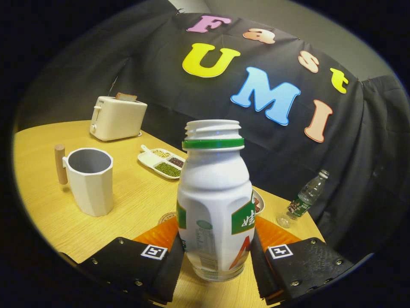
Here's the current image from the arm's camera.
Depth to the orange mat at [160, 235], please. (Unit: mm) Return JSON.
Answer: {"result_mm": 89}
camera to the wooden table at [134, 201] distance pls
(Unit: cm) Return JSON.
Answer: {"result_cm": 24.2}
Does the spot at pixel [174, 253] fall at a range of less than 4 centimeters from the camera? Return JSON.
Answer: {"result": false}
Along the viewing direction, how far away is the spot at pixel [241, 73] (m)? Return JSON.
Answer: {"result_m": 0.661}
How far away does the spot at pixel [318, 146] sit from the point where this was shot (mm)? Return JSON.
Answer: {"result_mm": 640}
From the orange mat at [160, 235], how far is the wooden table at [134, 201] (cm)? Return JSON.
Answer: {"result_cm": 18.9}
